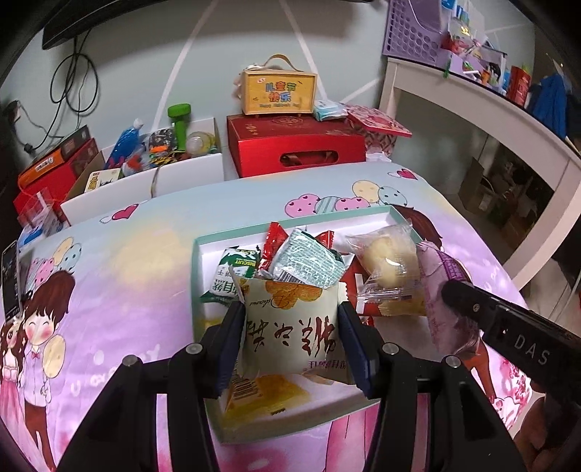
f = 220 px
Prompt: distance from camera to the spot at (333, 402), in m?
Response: Roughly 0.170 m.

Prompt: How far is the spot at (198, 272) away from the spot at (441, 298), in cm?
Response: ~24.7 cm

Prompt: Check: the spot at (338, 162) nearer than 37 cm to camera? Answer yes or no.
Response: No.

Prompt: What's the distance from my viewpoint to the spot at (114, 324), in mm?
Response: 199 mm or so.

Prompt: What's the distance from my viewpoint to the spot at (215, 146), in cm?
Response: Roughly 49.7 cm.

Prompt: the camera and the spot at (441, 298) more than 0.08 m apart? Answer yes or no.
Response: Yes.

